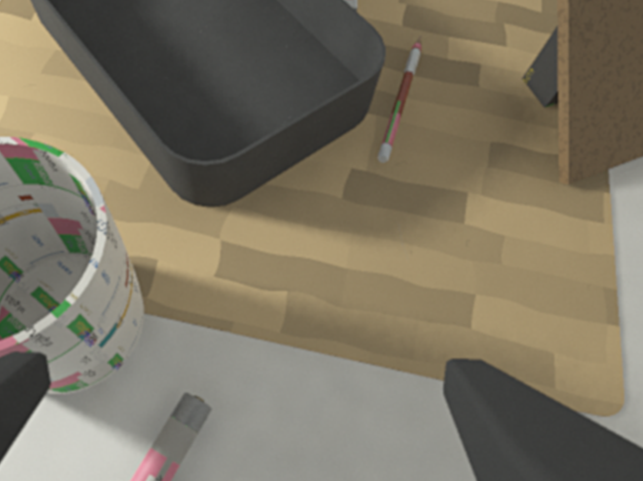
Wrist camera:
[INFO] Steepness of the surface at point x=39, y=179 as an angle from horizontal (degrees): 89
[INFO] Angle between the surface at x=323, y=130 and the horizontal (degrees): 90
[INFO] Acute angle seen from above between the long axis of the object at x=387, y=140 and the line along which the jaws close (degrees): 72
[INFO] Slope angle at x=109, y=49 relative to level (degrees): 0
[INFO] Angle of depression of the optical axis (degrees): 63
